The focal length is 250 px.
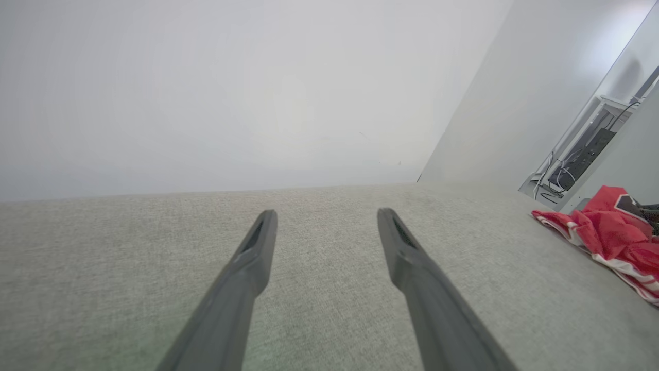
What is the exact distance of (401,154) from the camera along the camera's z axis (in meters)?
0.55

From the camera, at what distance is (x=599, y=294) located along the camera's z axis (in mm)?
226
